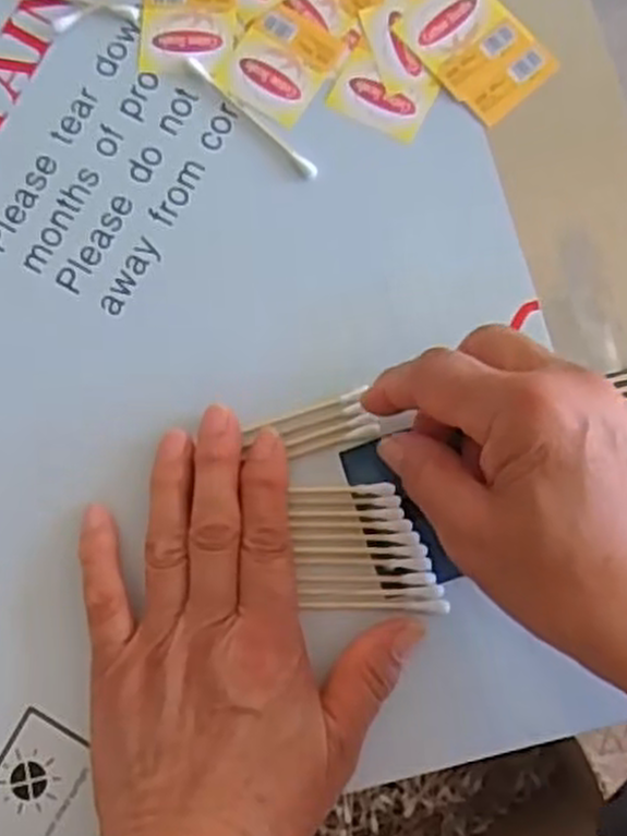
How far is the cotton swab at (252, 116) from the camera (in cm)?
35.5
